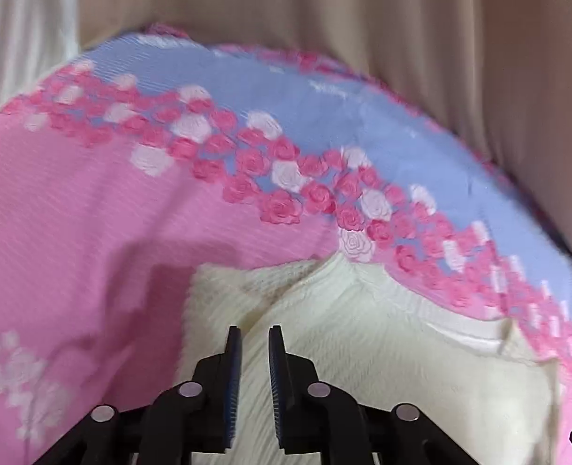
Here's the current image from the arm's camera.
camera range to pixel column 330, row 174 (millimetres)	276
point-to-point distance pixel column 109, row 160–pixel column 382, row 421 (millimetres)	262
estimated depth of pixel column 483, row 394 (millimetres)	201
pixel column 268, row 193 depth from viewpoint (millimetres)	240
